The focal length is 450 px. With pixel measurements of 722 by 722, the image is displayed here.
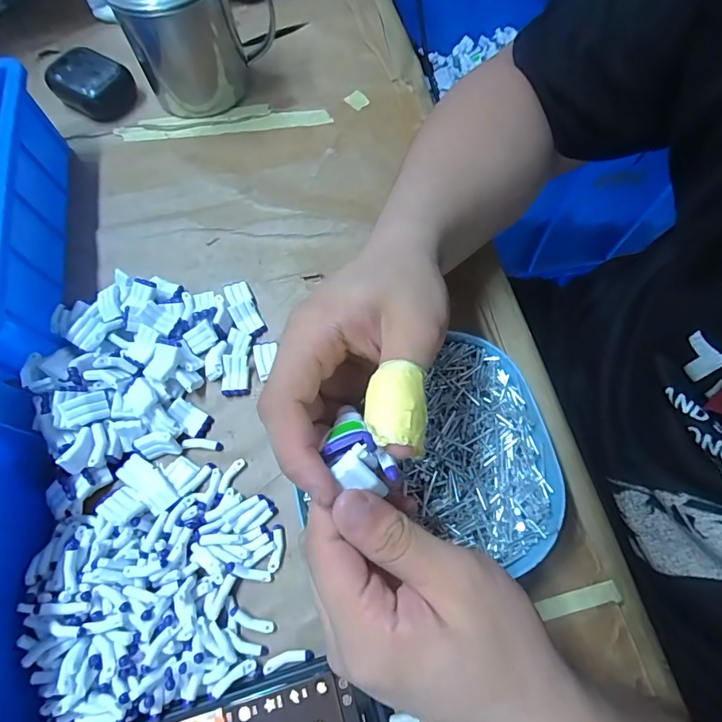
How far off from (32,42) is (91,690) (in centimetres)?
57.2

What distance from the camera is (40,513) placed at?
0.877 ft

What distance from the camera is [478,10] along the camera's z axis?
30.99 inches

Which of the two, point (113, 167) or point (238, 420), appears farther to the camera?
point (113, 167)

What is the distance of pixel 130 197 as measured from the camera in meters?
0.368

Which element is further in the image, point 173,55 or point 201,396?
point 173,55

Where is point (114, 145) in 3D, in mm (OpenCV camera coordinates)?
(-217, -190, 395)

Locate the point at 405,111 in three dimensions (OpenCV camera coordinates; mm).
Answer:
(39, -218, 393)

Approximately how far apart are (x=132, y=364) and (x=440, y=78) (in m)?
0.710

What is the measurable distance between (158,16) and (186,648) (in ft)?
1.357

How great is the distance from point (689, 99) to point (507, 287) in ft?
0.466

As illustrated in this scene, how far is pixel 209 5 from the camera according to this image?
1.095 ft

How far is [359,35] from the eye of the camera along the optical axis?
430 millimetres

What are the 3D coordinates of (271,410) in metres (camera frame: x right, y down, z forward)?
(-0.033, 0.019, 0.168)

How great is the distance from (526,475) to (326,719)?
16.3 cm

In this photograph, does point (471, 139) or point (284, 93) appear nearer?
point (471, 139)

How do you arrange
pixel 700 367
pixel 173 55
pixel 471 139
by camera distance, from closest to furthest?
1. pixel 700 367
2. pixel 471 139
3. pixel 173 55

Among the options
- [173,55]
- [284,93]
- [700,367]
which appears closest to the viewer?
[700,367]

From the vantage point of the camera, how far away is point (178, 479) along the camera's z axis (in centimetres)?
27.5

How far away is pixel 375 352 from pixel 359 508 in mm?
67

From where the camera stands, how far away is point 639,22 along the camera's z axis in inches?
9.01

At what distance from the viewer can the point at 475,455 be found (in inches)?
10.35

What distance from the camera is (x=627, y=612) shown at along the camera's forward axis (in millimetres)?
246
